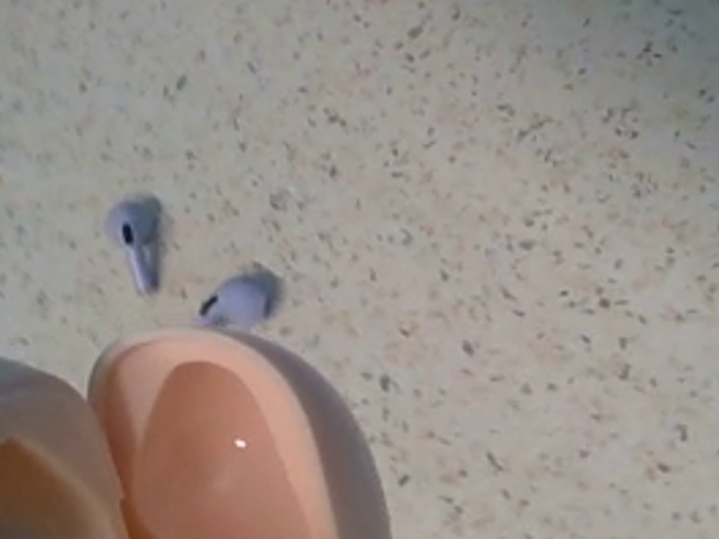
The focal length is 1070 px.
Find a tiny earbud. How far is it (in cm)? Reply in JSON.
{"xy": [134, 219], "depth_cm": 35.2}
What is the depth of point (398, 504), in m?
0.302
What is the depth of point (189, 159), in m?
0.366
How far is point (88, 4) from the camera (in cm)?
40.6
